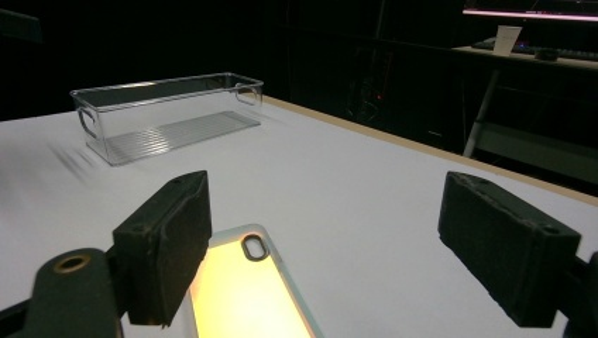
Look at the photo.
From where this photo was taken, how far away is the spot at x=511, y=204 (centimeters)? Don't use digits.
Eight centimetres
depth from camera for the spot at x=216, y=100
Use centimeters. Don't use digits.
Forty-seven centimetres
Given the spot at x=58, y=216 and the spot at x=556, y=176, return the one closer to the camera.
The spot at x=58, y=216
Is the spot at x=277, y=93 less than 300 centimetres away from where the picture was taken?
Yes
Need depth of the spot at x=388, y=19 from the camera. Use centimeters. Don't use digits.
One hundred seventy-seven centimetres
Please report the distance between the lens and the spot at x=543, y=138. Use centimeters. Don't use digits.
One hundred forty centimetres
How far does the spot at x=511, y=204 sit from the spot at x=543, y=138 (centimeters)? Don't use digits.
One hundred seventy-one centimetres
